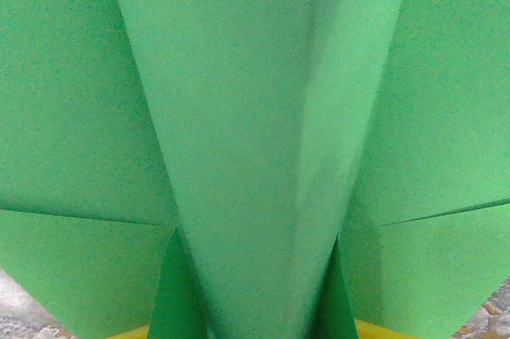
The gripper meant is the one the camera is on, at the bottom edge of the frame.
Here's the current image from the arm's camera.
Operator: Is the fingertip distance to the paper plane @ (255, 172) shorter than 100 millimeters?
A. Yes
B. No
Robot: A
